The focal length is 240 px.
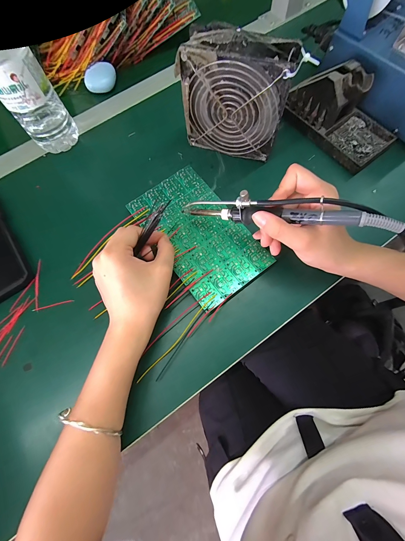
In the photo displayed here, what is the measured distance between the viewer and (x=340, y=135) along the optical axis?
1.106 feet

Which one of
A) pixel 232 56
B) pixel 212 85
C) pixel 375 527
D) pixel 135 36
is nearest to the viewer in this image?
pixel 375 527

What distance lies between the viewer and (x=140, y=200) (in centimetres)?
30.7

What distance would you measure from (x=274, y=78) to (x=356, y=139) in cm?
17.3

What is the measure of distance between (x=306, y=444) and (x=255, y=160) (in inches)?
15.13

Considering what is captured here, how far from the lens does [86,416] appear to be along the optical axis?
0.660 feet

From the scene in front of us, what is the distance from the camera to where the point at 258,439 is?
34.8cm

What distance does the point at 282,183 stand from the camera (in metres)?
0.226

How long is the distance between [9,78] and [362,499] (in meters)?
0.534

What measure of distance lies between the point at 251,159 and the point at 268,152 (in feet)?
0.082

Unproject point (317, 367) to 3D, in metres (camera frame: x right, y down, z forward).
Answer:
(0.168, 0.142, 0.345)

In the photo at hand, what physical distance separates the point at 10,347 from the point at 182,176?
0.953 feet

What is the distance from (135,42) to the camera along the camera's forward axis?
1.309ft

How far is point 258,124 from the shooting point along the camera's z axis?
0.927ft

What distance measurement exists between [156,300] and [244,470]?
297mm

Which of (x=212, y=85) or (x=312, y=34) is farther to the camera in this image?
(x=312, y=34)

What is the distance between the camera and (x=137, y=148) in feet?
1.200

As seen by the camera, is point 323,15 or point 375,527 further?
point 323,15

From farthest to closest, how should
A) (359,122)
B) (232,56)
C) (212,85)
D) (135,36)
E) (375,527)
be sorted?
(135,36)
(359,122)
(212,85)
(232,56)
(375,527)

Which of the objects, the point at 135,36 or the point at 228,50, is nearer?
the point at 228,50

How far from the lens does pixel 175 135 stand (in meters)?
0.350

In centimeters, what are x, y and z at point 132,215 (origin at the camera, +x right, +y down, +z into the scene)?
(-8.9, -7.0, 30.0)

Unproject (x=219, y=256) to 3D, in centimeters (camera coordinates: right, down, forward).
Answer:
(2.0, -1.7, 28.0)
